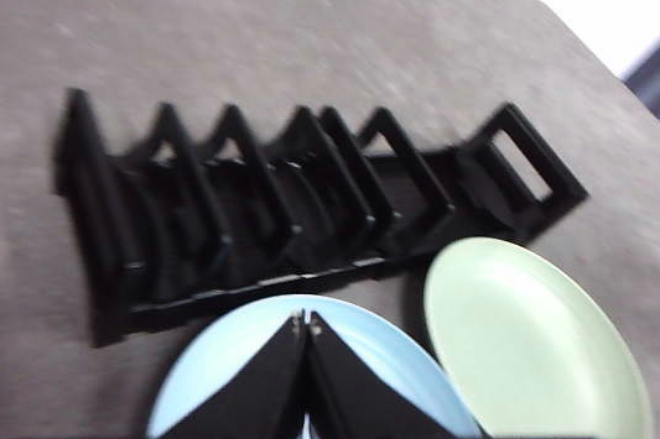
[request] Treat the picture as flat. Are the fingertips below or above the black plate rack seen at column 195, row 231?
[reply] below
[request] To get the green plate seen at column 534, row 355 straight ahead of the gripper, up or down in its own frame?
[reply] down
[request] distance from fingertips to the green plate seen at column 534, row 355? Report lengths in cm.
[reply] approximately 37.0 cm
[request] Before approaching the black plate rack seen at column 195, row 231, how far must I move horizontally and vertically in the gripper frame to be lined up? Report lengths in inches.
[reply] left 2.6 in / down 2.0 in
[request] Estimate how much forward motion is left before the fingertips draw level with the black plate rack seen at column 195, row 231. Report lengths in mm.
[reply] approximately 191 mm
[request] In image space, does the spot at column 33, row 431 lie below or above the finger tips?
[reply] below
